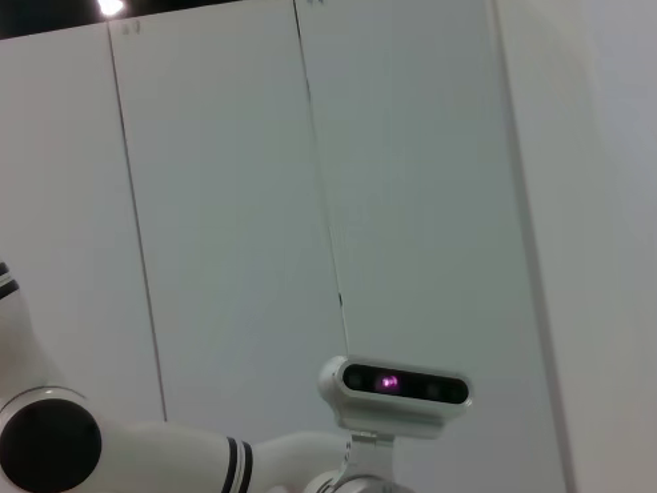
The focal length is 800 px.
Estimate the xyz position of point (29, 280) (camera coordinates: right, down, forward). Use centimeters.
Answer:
(-53.2, 6.1, 147.1)

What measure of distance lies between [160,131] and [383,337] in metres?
0.55

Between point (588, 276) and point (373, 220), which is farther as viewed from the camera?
point (373, 220)

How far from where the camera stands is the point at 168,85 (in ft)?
4.85

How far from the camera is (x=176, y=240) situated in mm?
1458

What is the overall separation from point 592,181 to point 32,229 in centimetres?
97.1

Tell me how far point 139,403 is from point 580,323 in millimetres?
770

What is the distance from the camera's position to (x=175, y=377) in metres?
1.44

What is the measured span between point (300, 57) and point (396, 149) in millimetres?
239

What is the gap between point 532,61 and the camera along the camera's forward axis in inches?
49.18

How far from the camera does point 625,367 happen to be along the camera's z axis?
1.07 meters

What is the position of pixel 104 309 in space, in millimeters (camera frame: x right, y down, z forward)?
(-399, 114, 1461)

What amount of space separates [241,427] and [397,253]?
0.41 m

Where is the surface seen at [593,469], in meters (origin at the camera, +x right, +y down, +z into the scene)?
(0.407, 0.343, 1.221)

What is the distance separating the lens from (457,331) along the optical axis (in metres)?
1.39

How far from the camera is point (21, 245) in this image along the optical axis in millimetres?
1478

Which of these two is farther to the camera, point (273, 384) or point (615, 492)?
point (273, 384)

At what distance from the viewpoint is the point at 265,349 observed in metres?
1.42

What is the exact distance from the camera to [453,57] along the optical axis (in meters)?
1.43

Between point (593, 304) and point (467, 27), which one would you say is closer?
point (593, 304)

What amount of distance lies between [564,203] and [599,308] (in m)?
0.17
